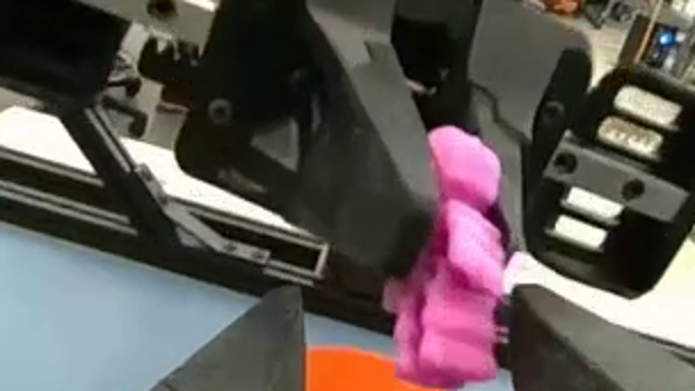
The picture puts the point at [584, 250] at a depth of 20.8 centimeters.
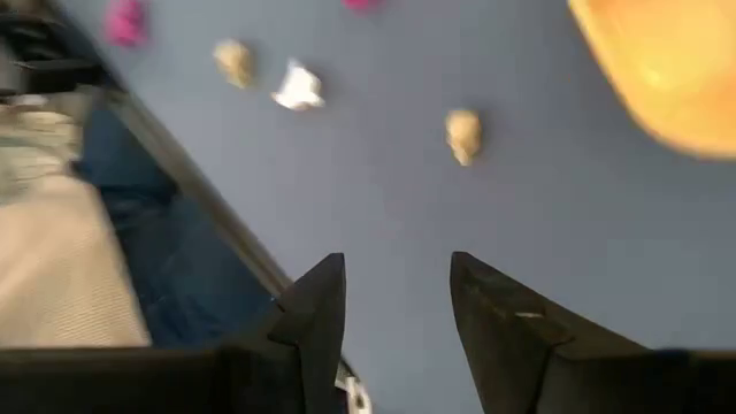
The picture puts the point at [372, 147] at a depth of 20.6 centimeters.
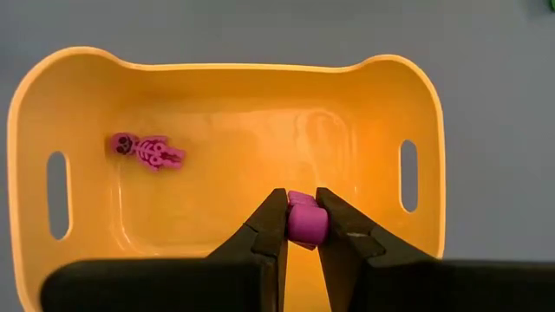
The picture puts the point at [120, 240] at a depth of 14.0 centimeters.
